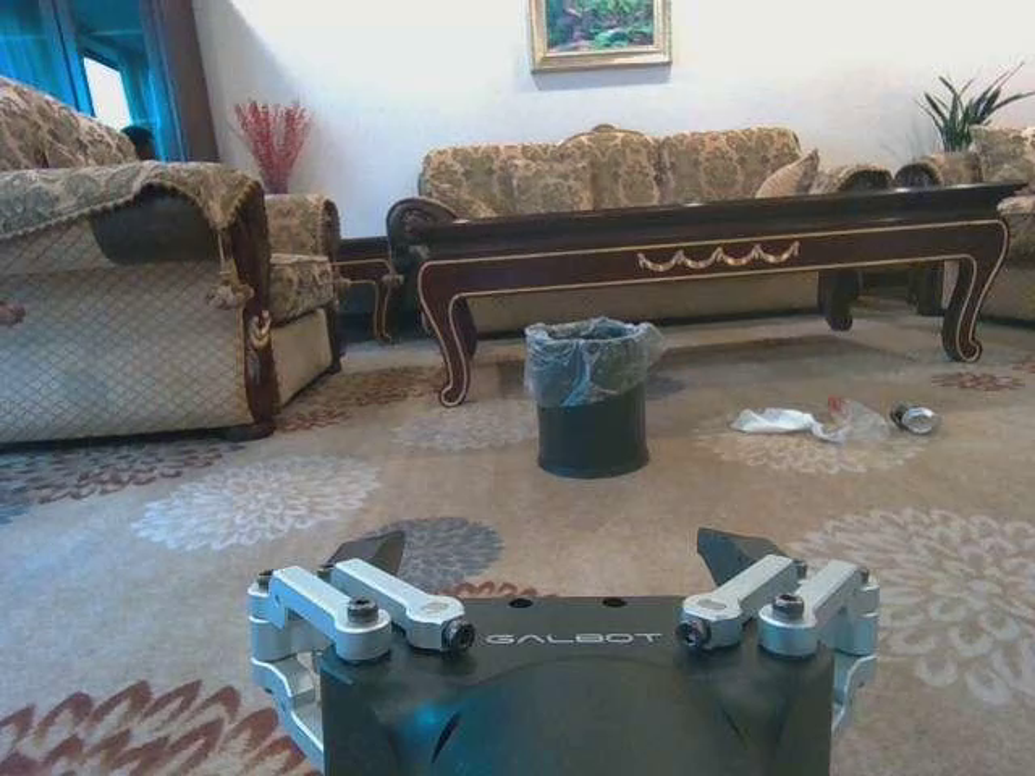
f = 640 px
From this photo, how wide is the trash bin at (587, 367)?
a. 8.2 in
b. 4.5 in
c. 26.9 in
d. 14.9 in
a.

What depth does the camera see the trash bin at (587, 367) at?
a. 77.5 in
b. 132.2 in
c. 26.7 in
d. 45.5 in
d.

